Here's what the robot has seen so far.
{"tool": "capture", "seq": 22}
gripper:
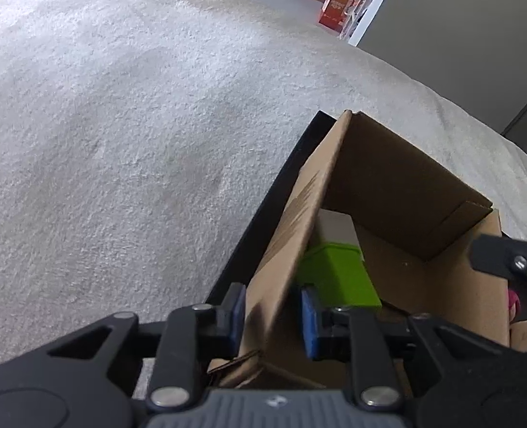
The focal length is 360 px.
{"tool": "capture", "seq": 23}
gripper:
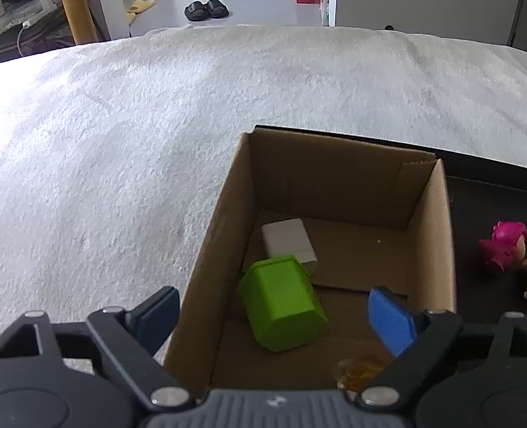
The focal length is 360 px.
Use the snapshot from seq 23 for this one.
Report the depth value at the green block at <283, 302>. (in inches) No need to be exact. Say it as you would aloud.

nine inches

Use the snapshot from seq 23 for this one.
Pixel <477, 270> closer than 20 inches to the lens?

yep

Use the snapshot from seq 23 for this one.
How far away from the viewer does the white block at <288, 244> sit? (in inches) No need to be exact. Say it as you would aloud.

eleven inches

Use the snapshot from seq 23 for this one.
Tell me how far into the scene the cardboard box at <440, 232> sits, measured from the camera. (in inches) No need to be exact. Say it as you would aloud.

nine inches

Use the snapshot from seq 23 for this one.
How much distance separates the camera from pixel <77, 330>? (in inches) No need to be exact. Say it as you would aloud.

three inches

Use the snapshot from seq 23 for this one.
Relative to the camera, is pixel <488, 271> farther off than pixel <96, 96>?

nope

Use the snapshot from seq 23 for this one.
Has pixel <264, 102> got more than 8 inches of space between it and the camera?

yep

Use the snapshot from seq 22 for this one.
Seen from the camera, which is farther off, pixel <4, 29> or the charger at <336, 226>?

pixel <4, 29>

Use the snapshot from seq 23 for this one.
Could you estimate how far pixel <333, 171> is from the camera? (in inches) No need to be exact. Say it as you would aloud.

eleven inches

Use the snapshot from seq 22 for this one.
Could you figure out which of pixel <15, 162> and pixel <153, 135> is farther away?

pixel <153, 135>

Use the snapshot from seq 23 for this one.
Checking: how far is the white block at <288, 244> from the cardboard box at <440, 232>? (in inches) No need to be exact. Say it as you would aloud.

five inches

